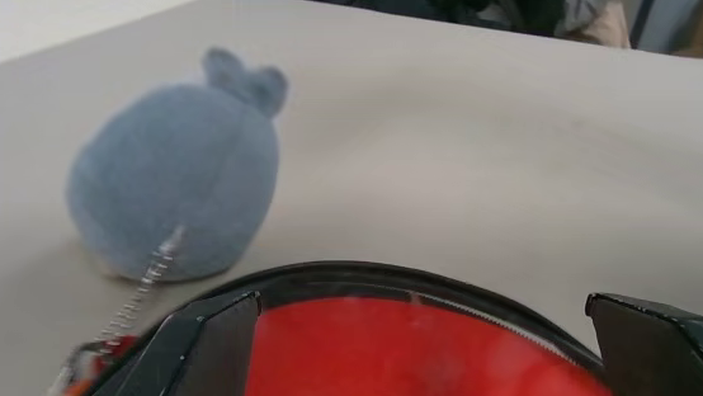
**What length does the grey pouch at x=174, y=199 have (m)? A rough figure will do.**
around 0.10 metres

